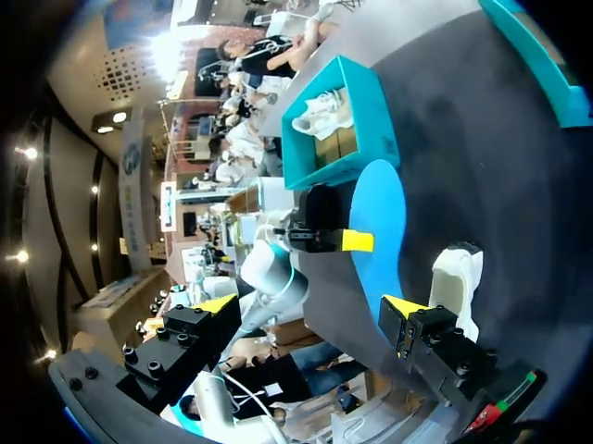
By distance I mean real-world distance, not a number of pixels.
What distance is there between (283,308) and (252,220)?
1.018 m

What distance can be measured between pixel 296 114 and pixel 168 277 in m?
7.353

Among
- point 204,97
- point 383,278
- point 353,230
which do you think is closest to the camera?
point 383,278

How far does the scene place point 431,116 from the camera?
31.3cm

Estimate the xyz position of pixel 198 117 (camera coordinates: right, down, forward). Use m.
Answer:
(-3.638, -3.588, 4.880)

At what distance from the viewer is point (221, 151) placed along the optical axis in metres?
2.024

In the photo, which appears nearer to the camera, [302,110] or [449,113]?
[449,113]

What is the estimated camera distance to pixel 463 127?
25.5 centimetres

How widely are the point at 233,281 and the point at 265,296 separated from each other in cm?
167.5

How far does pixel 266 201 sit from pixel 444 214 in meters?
1.170

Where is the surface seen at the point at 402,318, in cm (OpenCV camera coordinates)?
(4.4, 4.3, 7.7)

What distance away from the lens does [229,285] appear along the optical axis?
6.122 ft

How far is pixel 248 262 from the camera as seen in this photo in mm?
440

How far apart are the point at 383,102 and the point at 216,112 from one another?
257.48 inches

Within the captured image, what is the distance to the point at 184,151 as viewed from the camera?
5114 millimetres

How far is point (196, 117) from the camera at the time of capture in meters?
4.845

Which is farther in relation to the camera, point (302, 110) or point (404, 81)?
point (302, 110)

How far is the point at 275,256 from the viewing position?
433mm

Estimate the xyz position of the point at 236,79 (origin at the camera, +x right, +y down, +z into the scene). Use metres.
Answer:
(-1.328, -2.694, 2.591)

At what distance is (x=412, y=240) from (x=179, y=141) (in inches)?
273.58

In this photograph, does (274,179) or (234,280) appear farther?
(234,280)

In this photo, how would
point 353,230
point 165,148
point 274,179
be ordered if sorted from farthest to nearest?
point 165,148, point 274,179, point 353,230

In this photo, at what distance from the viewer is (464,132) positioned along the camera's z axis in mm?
257
